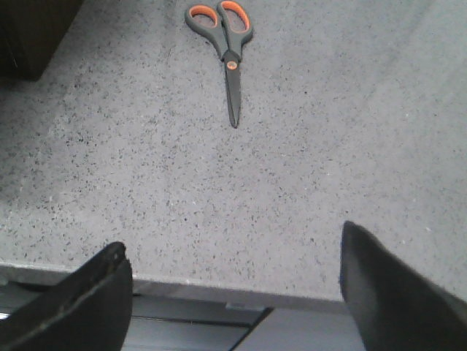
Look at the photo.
1. How far away from the fingertips is the scissors? (Unit: inches)
13.4
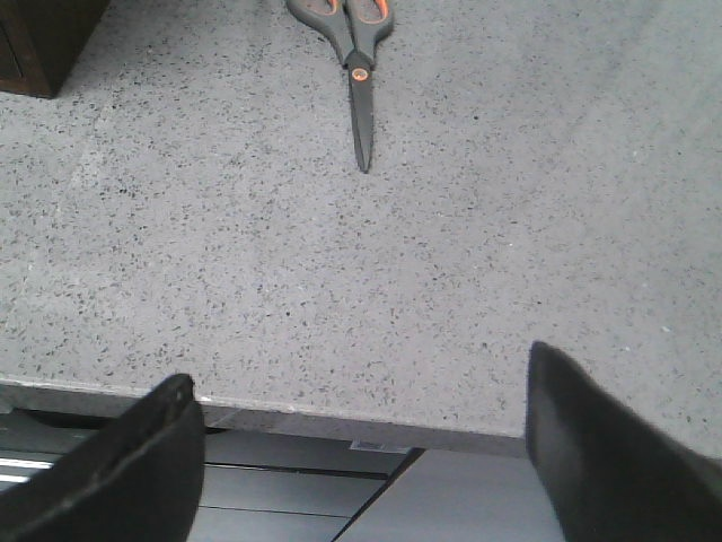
2. How far away from the fingertips is the scissors? (Unit: inches)
13.5
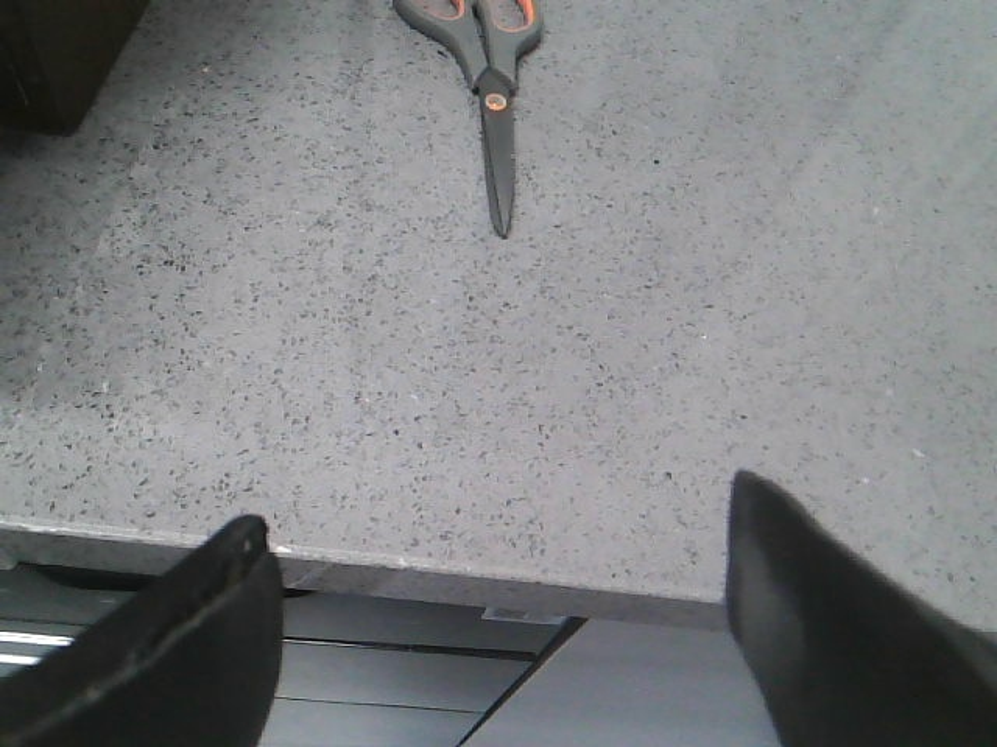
3. How far away from the fingertips is the scissors? (Unit: inches)
13.4
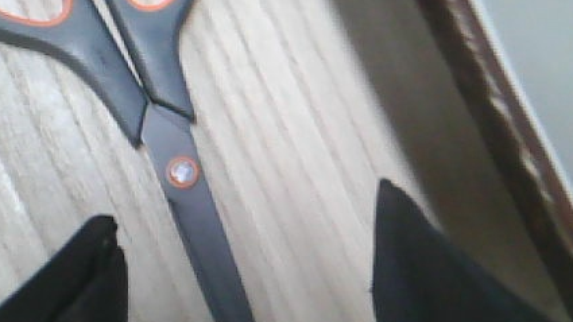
4. How far away from the fingertips is the scissors? (Unit: inches)
3.4
